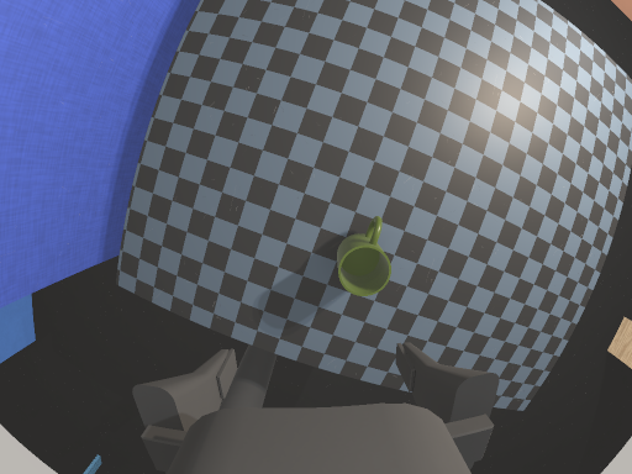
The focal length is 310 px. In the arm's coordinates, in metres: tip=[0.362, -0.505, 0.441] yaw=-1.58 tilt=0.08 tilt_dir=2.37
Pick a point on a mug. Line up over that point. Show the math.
Mug: at (363, 262)
Spot straight below the gripper: (326, 224)
Error right in the picture ≈ 0.058 m
Error up in the picture ≈ -0.062 m
Picture right, in the arm's axes = (cos(yaw), sin(yaw)) = (cos(-1.58), sin(-1.58)) = (-0.009, -1.000)
Picture up, in the arm's axes = (-sin(yaw), cos(yaw)) = (1.000, -0.009)
Move = error right * picture right + error up * picture up = 0.058 * (-0.009, -1.000) + (-0.062) * (1.000, -0.009) = (-0.063, -0.057) m
Target = tip + move = (0.362, -0.505) + (-0.063, -0.057) = (0.299, -0.562) m
Distance to move = sqrt((-0.063)^2 + (-0.057)^2) = 0.085 m
Lined up before the move (within 0.02 m)? 0.085 >= 0.02, so no
